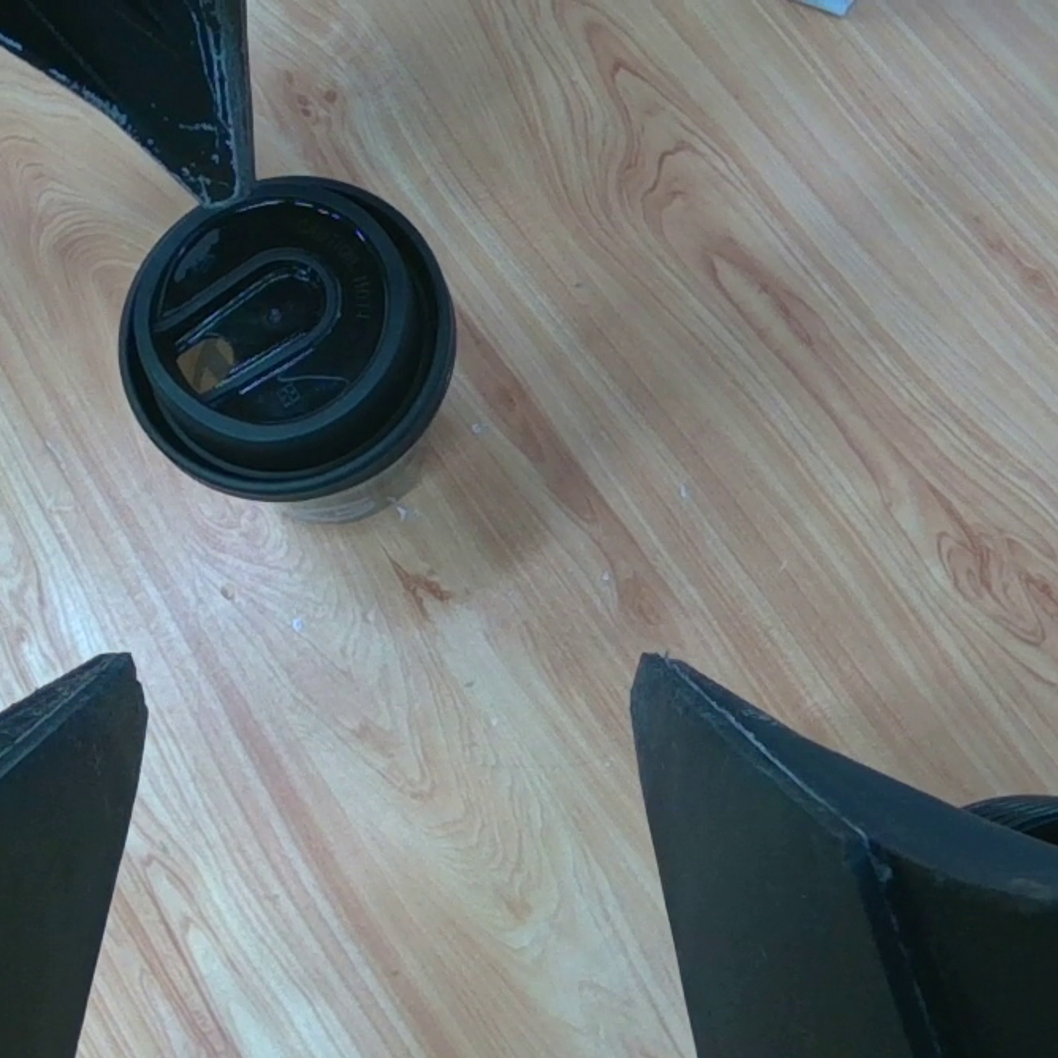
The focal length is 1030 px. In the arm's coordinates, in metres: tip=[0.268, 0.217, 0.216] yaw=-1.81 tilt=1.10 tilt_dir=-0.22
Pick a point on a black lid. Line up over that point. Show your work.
Black lid: pixel (284, 330)
Going straight down, the gripper lands at: (423, 748)
Offset right in the picture ≈ -0.031 m
Offset up in the picture ≈ 0.101 m
Picture right, in the arm's axes = (cos(yaw), sin(yaw)) = (cos(-1.81), sin(-1.81)) = (-0.237, -0.972)
Picture up, in the arm's axes = (-sin(yaw), cos(yaw)) = (0.972, -0.237)
Move = offset right × picture right + offset up × picture up = -0.031 × (-0.237, -0.972) + 0.101 × (0.972, -0.237) = (0.106, 0.006) m
Target = tip + move = (0.268, 0.217) + (0.106, 0.006) = (0.374, 0.223) m
Distance to move = √(0.106² + 0.006²) = 0.106 m
Lined up before the move (within 0.02 m)? 0.106 ≥ 0.02, so no
